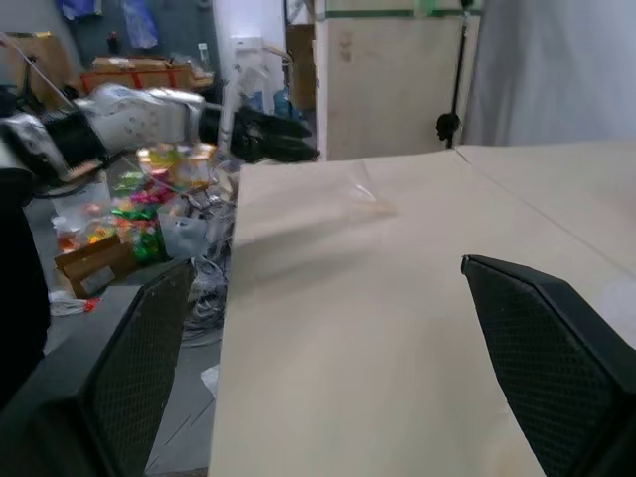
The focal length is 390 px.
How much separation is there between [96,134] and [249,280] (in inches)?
8.09

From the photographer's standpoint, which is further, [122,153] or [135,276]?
[122,153]

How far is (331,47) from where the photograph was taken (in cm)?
116.9

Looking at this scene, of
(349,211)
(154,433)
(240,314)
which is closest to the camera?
(154,433)

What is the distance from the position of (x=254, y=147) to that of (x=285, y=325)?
195 mm

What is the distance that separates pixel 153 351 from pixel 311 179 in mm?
582

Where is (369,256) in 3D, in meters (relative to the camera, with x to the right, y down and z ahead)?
(0.066, 0.023, 0.441)

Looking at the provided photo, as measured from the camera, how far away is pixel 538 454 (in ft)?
0.237

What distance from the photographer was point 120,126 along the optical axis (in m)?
0.384

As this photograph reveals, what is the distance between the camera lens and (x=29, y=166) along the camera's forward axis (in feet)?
1.133

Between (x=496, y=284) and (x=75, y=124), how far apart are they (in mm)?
398

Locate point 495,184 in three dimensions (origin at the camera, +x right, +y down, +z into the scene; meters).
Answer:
(0.292, -0.082, 0.614)

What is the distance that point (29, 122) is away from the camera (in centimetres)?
34.6

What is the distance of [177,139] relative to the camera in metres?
0.420

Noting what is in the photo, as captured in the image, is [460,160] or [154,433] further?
[460,160]

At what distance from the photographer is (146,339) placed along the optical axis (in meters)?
0.073

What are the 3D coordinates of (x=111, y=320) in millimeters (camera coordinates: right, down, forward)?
(-34, 15, 67)

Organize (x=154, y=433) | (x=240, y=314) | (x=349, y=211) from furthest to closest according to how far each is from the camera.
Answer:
(x=349, y=211)
(x=240, y=314)
(x=154, y=433)

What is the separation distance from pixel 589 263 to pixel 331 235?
284 millimetres

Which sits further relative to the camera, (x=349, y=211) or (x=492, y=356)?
(x=349, y=211)

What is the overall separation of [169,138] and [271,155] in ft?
0.359

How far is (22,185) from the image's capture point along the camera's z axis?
0.324 meters

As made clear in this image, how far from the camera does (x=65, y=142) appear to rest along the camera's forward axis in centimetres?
36.1
